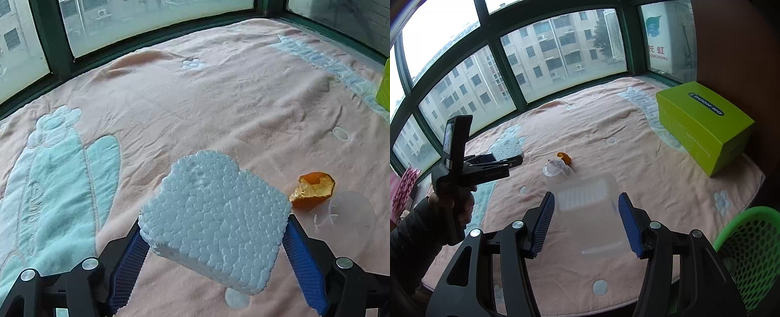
What's the distance to pixel (118, 50) from the camera position, in cm? Use a full sentence.
Along the camera's viewing axis, pixel (118, 50) is 45 cm out.
What's the distance to pixel (204, 48) from the camera position, in cm? Use a full sentence.
Along the camera's viewing axis, pixel (204, 48) is 43 cm out.
What's the distance to the white foam block at (215, 223) from the camera position, in cm? Use a full sentence.
Along the camera's viewing axis, the white foam block at (215, 223) is 10 cm out.
What's the distance to the pink blanket at (215, 99) from the camera position, in cm? Use a full sentence.
Along the camera's viewing axis, the pink blanket at (215, 99) is 31 cm out.
